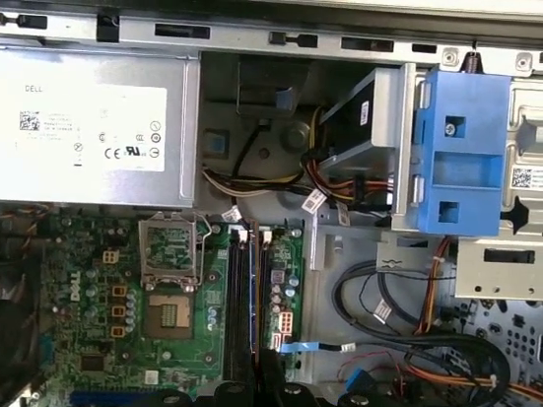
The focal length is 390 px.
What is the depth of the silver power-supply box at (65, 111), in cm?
19.8
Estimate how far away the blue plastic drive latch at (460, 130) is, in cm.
19.5
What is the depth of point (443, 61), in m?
0.196
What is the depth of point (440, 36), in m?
0.192
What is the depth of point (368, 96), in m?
0.211
